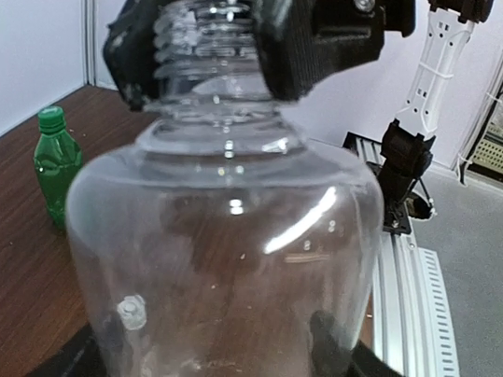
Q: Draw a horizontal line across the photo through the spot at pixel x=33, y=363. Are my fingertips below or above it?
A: Above
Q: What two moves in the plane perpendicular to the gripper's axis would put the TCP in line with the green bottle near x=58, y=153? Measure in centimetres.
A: Left 17.7 cm and down 3.8 cm
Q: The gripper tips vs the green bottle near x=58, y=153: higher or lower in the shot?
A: Lower
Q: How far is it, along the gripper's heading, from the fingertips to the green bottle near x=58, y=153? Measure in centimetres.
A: 23.4 cm
